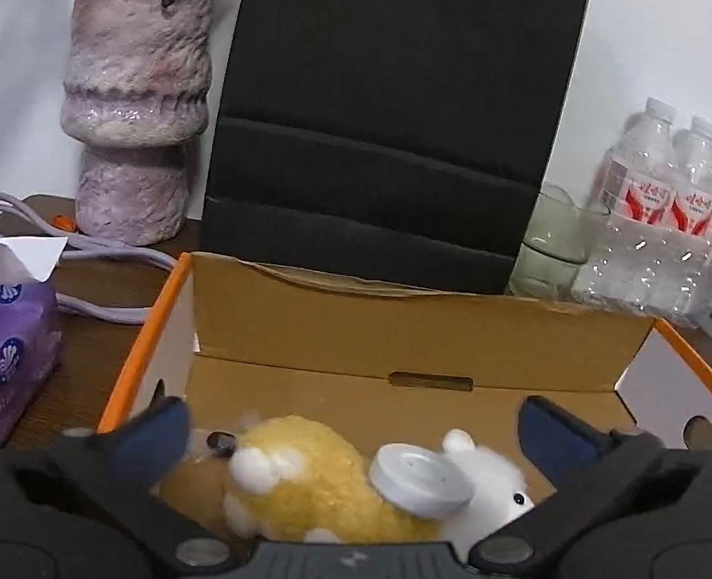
* **depth excess of point x=446, y=299 over point x=595, y=467:** 8.8 inches
* **depth at point x=52, y=359:** 10.3 inches
* **point x=600, y=120 range from camera:** 18.0 inches
* **estimated depth of point x=585, y=250:** 18.3 inches
